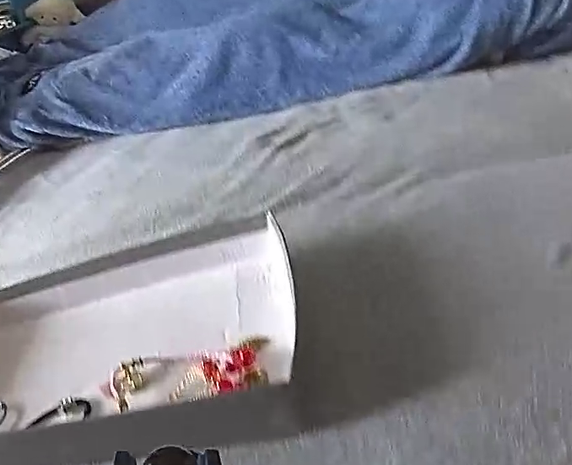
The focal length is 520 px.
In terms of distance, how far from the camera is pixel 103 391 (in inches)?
11.86

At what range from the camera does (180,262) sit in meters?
0.403

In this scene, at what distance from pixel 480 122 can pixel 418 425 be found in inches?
18.37

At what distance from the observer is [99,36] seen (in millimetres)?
1199

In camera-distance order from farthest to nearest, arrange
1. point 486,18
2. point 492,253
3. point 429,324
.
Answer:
point 486,18, point 492,253, point 429,324

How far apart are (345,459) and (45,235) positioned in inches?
19.85

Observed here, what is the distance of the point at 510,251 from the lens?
0.349m

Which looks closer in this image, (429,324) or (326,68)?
(429,324)

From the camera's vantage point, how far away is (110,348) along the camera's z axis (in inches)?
13.58

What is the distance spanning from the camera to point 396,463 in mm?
216

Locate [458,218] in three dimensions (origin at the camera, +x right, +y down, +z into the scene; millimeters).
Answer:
(140, -16, 405)

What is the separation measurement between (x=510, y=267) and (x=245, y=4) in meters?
0.894

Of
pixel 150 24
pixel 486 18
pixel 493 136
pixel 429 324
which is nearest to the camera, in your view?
pixel 429 324

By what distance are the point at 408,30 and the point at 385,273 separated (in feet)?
2.182

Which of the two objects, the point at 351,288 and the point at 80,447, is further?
the point at 351,288

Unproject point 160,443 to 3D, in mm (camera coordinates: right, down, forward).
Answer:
(-61, 106, 241)

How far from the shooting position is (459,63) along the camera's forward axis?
33.25 inches

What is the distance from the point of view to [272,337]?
315mm

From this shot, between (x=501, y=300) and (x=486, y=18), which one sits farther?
(x=486, y=18)

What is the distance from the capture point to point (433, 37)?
84.7cm

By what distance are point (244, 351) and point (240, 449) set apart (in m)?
0.067

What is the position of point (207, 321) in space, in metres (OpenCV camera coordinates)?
(-0.053, 0.060, 0.345)

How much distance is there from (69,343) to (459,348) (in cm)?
27.7
